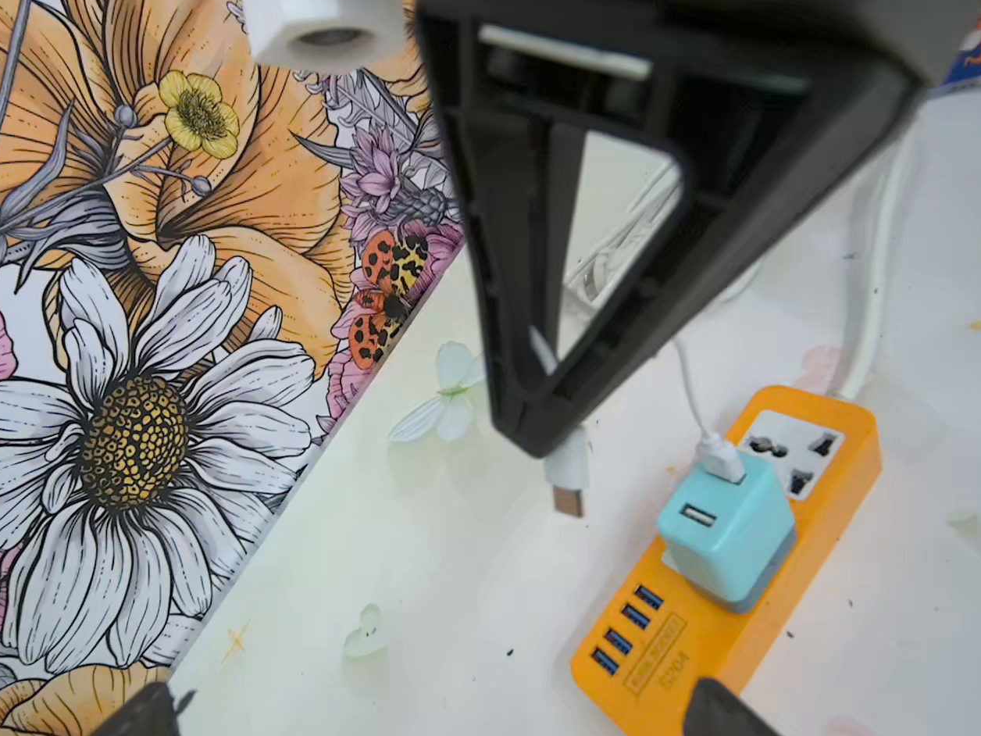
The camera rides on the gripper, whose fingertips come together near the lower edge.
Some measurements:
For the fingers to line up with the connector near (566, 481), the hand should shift 2.8 centimeters right.
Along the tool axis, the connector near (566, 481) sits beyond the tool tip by 3.2 centimeters.
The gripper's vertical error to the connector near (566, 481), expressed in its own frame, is 2.5 centimeters up.
